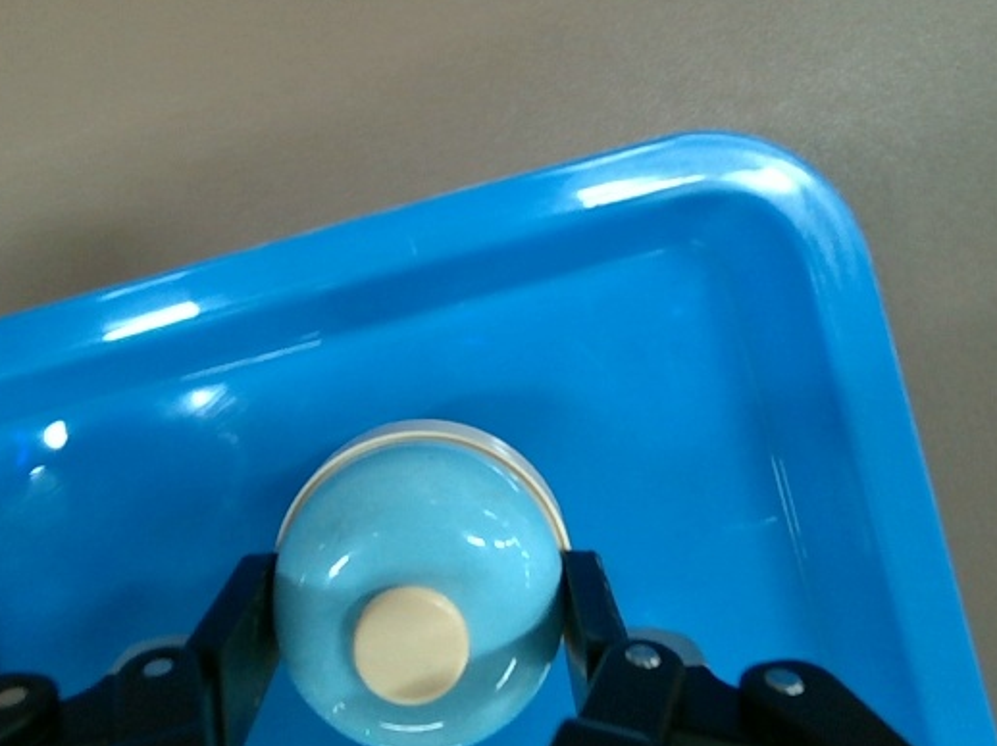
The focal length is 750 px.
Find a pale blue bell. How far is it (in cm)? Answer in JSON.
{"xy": [410, 614], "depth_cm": 12.3}
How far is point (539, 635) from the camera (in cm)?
13.3
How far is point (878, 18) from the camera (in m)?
0.20
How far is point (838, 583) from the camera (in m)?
0.18
